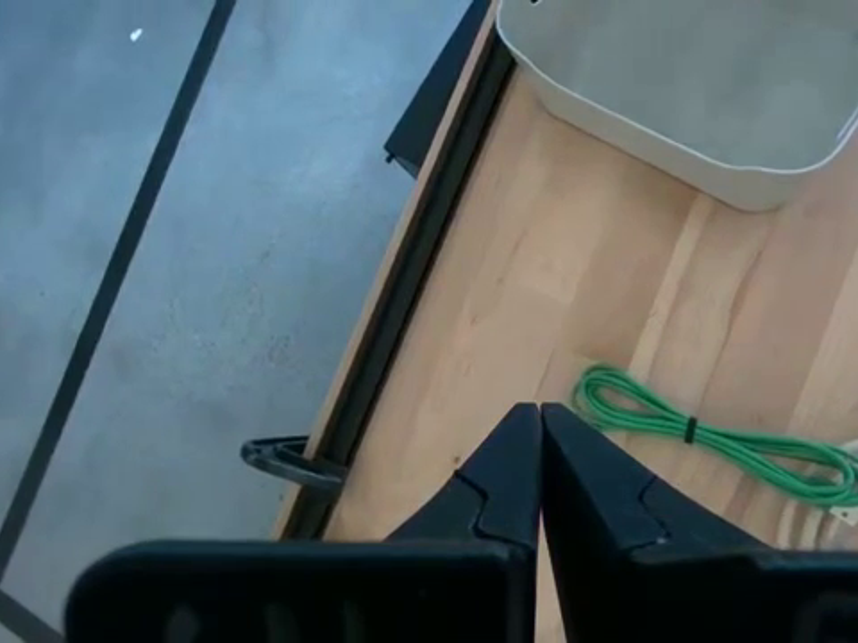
How far should you strafe to line up with the white bin seen at (x=723, y=86)? Right: 0.14 m.
To center the gripper's aim on the white bin seen at (x=723, y=86), which vertical direction in the camera picture? Up.
